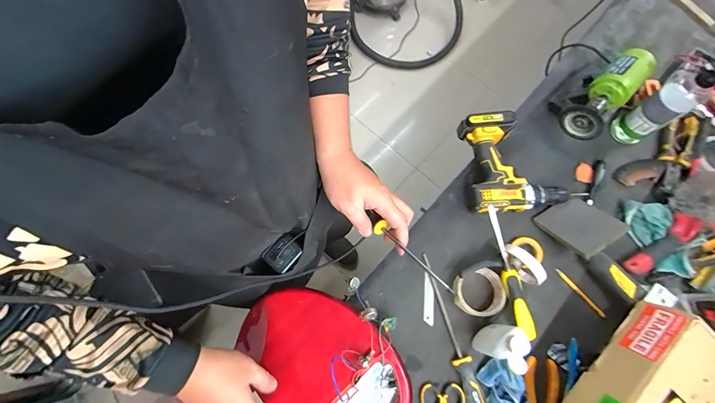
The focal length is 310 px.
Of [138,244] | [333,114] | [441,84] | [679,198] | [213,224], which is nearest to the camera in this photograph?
[138,244]

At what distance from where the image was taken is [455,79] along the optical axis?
5.410 ft

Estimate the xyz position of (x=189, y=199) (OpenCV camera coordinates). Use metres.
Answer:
(-0.136, -0.002, 0.252)

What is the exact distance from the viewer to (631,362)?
42.9 centimetres

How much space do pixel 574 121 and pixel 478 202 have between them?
25.5 centimetres

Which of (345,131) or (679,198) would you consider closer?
(345,131)

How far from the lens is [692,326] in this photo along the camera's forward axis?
1.331 ft

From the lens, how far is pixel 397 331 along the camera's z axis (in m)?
0.599

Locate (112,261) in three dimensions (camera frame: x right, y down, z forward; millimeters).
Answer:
(-201, 50, 256)

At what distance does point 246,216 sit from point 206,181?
9.9 centimetres

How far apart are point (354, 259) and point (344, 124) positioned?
100.0 centimetres

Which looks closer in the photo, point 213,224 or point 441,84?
point 213,224

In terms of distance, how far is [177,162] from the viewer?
18.8cm

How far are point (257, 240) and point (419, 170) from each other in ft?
4.008

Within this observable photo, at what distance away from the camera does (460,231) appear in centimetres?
64.9

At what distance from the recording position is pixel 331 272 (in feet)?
4.568

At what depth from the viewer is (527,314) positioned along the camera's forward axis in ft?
1.828

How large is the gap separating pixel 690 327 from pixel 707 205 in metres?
0.293

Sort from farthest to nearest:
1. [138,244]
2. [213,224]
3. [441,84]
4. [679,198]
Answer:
1. [441,84]
2. [679,198]
3. [213,224]
4. [138,244]

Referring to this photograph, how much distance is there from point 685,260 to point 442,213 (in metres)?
0.452

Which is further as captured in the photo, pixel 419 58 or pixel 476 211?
pixel 419 58

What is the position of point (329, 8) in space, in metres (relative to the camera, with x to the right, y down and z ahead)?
(-0.035, -0.237, 0.382)

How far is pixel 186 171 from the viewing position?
7.90 inches
